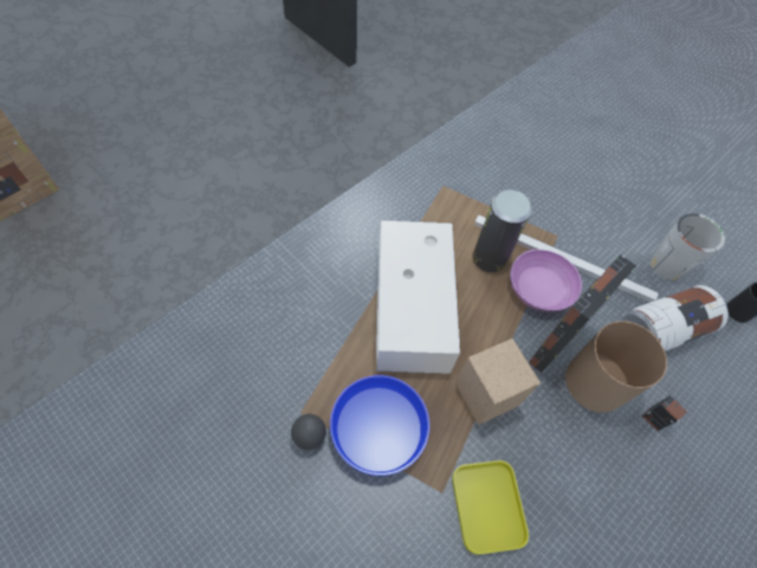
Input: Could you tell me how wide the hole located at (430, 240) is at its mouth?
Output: 0.02 m
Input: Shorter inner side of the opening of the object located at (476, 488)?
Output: 0.07 m
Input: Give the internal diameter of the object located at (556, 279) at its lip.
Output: 0.10 m
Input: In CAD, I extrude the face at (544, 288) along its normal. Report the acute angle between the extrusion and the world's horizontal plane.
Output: 90°
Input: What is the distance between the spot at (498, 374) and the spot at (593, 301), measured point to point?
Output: 0.13 m
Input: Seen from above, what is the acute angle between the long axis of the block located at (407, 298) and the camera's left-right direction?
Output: 89°
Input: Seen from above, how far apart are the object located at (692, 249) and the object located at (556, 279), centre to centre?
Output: 0.21 m
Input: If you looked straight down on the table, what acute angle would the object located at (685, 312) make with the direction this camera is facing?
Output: 64°
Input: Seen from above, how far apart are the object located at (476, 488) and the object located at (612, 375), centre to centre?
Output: 0.23 m
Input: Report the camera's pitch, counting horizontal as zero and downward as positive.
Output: 60°
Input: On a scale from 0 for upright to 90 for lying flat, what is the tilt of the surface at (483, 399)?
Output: 0°
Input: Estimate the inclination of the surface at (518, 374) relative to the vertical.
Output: 90°
